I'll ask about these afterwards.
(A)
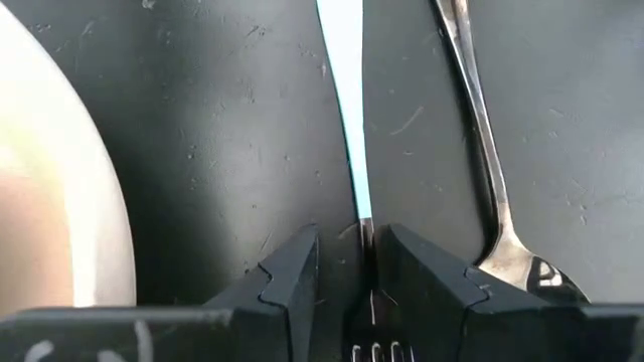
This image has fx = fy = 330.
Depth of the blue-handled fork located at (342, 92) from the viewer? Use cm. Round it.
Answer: Looks like 11 cm.
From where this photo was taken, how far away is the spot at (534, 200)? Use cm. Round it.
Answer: Its depth is about 11 cm.
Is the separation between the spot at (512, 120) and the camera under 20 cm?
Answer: yes
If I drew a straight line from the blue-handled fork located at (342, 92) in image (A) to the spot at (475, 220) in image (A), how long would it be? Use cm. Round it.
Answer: Best guess: 6 cm.
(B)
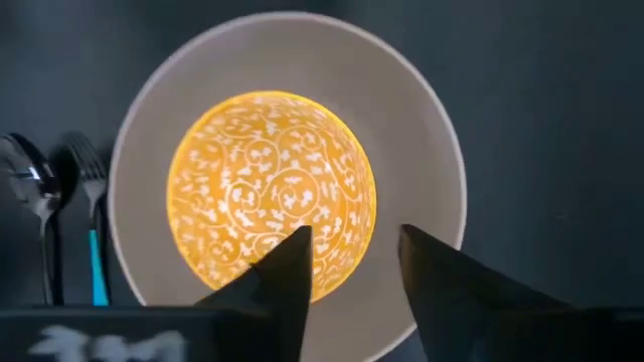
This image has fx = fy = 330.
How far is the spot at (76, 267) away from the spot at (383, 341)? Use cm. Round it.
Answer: Close to 25 cm.
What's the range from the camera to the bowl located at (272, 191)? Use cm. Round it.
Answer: The camera is 19 cm from the bowl located at (272, 191).
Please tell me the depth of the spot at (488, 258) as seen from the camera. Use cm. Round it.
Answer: 22 cm from the camera.
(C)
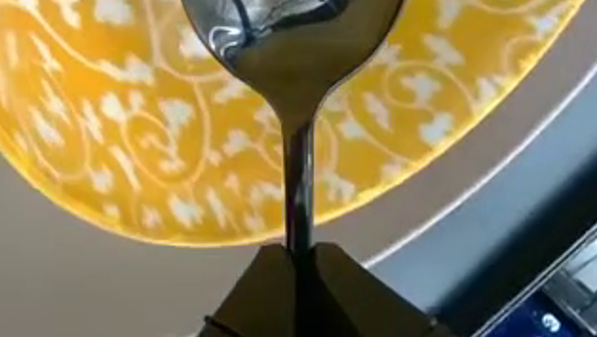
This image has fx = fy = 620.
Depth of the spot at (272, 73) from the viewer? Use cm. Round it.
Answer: Estimated at 10 cm.
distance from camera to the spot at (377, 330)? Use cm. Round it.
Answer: Close to 7 cm.
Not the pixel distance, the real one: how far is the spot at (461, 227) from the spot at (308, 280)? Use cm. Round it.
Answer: Roughly 29 cm in a straight line.
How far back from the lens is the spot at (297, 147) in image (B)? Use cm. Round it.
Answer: Looks like 18 cm.
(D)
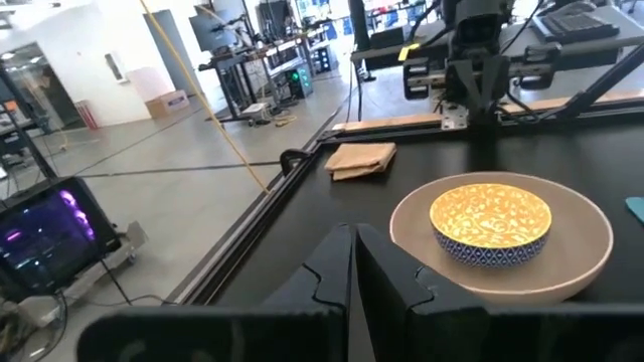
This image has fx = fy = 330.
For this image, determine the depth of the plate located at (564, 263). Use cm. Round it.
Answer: Approximately 33 cm.
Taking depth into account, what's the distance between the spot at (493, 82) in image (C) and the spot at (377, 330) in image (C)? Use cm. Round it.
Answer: About 8 cm.
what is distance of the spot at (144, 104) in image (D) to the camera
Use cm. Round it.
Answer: The camera is 590 cm from the spot at (144, 104) in image (D).
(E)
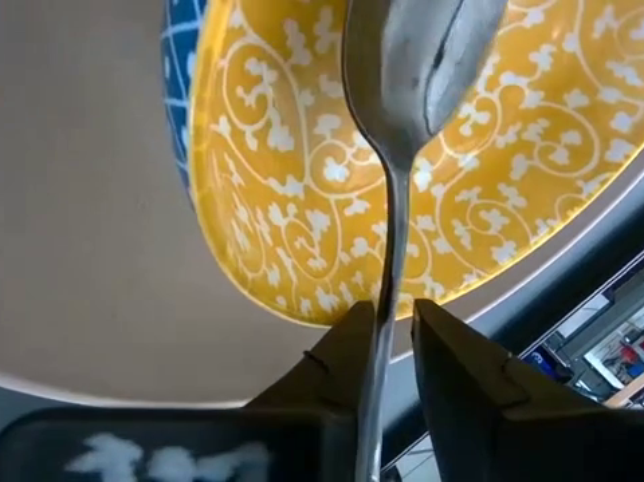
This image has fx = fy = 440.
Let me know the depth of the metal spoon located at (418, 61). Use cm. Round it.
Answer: Depth: 8 cm.
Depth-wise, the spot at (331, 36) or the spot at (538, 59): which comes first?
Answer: The spot at (331, 36), I think.
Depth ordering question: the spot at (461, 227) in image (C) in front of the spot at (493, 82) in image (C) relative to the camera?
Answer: no
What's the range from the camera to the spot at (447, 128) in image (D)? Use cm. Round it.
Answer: It's roughly 69 cm from the lens.
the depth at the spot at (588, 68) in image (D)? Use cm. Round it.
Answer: Maybe 85 cm.
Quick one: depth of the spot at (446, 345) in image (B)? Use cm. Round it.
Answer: Its depth is about 7 cm.
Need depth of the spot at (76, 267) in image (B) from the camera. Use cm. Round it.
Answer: Looks like 26 cm.
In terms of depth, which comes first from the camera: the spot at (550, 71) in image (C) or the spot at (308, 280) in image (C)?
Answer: The closer one is the spot at (308, 280) in image (C).
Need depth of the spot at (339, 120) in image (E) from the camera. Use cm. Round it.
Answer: About 11 cm from the camera.
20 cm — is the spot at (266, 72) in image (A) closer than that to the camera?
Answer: yes
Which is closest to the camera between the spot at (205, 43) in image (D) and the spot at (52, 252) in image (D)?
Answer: The closer one is the spot at (52, 252) in image (D).
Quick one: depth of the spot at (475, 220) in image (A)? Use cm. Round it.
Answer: It's about 11 cm away.
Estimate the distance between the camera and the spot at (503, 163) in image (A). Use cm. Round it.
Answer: Depth: 11 cm.
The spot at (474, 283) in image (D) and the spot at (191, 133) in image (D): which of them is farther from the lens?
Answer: I'd go with the spot at (191, 133) in image (D).
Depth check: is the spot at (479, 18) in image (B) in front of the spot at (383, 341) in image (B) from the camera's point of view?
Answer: no
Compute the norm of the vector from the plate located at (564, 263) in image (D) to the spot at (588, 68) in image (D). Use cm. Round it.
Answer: Straight line: 79 cm.
